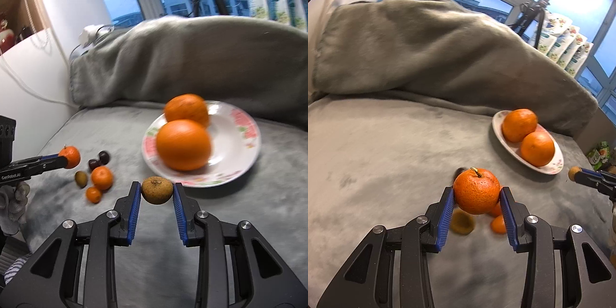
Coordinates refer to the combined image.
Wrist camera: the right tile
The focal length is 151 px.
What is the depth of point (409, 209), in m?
0.143
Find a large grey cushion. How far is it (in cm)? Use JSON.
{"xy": [430, 55], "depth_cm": 20.7}
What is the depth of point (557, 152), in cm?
31.6
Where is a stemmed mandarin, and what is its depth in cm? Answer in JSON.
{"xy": [476, 191], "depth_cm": 11.0}
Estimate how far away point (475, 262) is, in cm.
12.9
